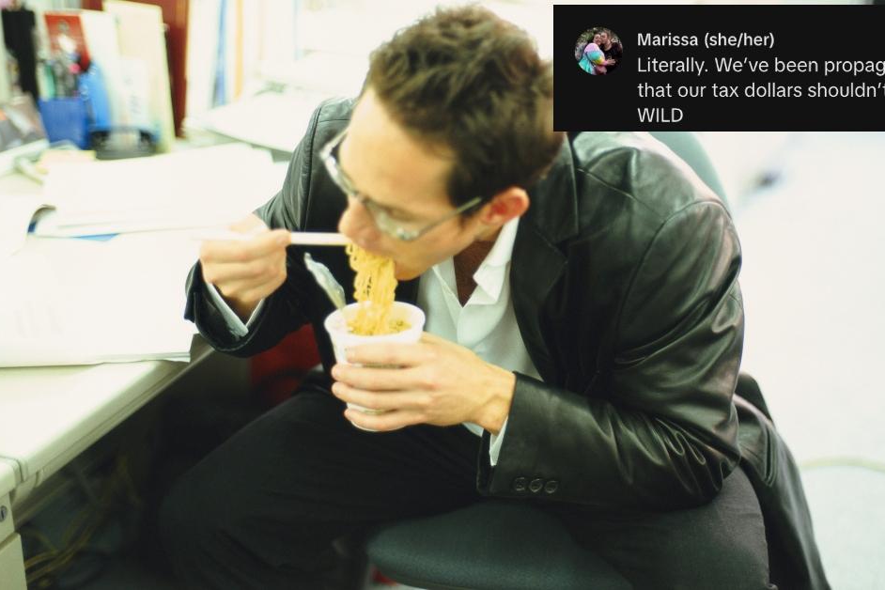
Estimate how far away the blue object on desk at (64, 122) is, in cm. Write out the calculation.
Edges: (77, 96), (77, 148)
Actual span ~ 10.3 cm
Span in pixels = 148 - 96 = 52 px
Focal length ~ 780 px
Depth = focal length * actual span / span in pixels = 780 * 10.3 / 52 = 154.5 cm
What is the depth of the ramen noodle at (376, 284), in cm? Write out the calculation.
Edges: (355, 244), (358, 335)
Actual span ~ 10.5 cm
Span in pixels = sqrt((358 - 355)**2 + (335 - 244)**2) = 91 px
Depth = focal length * actual span / span in pixels = 780 * 10.5 / 91 = 90.0 cm
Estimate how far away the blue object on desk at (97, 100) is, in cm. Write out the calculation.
Edges: (90, 64), (107, 129)
Actual span ~ 13.6 cm
Span in pixels = sqrt((107 - 90)**2 + (129 - 64)**2) = 67 px
Depth = focal length * actual span / span in pixels = 780 * 13.6 / 67 = 158.3 cm
